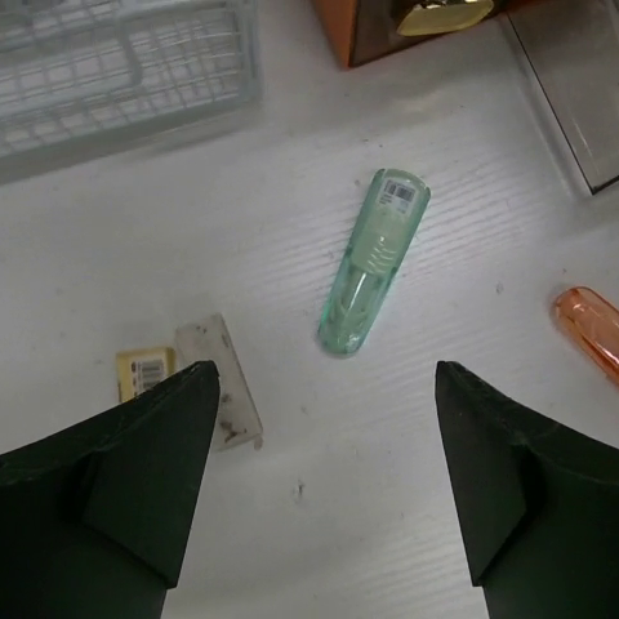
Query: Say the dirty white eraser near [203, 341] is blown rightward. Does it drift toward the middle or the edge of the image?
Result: The middle
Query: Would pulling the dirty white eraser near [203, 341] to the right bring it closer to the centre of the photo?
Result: Yes
